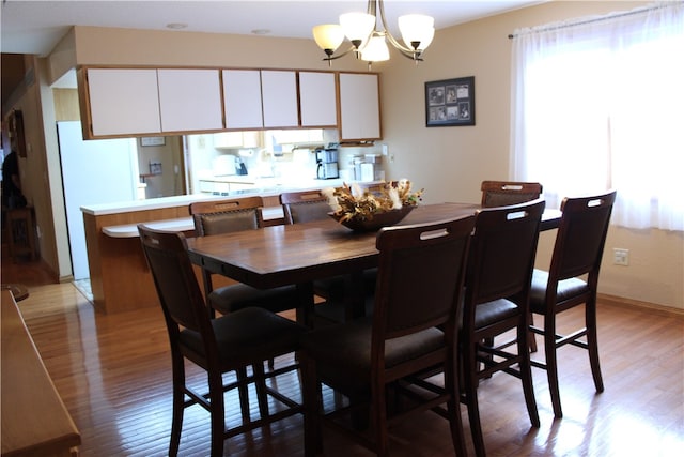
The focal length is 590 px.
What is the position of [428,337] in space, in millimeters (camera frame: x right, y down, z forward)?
(326, 413, 2229)

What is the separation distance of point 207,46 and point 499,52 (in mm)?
2503

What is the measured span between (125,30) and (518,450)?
167 inches

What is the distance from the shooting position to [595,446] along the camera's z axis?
95.7 inches

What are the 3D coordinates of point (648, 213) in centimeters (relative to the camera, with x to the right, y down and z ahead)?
(213, -10, 410)

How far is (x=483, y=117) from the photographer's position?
5.10m

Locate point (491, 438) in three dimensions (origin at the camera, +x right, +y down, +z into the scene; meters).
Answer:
(0.64, 0.90, 2.54)

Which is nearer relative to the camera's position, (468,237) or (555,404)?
(468,237)

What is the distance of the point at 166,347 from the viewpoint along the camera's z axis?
3.90m

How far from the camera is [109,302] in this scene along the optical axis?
471 cm

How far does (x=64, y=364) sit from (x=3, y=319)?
7.48 feet

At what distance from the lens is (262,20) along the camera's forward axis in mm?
4750

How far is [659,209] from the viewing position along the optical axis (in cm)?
402

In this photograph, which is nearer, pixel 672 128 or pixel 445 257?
pixel 445 257

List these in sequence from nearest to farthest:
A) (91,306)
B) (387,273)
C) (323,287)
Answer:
(387,273), (323,287), (91,306)

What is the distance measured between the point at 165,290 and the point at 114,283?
8.60 feet

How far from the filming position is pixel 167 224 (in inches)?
183

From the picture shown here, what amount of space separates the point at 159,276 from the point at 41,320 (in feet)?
9.45

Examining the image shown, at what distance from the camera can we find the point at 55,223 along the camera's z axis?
19.5 ft

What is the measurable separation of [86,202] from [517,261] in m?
4.86

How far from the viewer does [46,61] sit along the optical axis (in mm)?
5762

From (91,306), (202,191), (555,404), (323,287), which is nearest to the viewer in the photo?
(555,404)

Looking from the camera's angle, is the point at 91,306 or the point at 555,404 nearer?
the point at 555,404
